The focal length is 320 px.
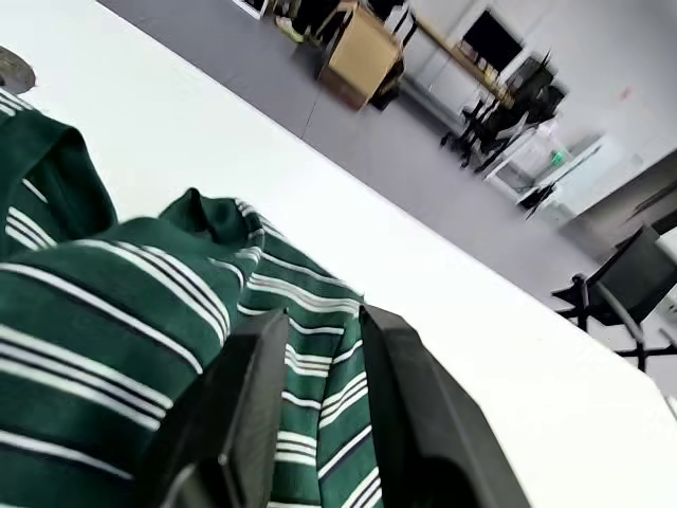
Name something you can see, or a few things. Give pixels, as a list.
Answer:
- striped cloth (95, 318)

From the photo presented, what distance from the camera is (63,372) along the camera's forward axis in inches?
3.89

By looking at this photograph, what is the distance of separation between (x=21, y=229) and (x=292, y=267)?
12.5 centimetres

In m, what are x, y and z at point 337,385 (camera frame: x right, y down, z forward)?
(0.002, 0.057, 0.173)

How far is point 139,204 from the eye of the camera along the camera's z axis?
18.2 cm

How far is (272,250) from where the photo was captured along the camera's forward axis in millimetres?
200

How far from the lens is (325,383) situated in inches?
6.81

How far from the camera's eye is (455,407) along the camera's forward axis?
0.062 metres

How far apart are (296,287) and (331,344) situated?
41 millimetres

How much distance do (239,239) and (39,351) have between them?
110 millimetres

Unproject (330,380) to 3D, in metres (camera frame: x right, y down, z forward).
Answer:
(-0.002, 0.055, 0.175)

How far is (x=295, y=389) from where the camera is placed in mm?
163

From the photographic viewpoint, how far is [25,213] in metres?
0.133

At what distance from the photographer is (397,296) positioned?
285 mm

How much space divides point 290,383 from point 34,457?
98 mm
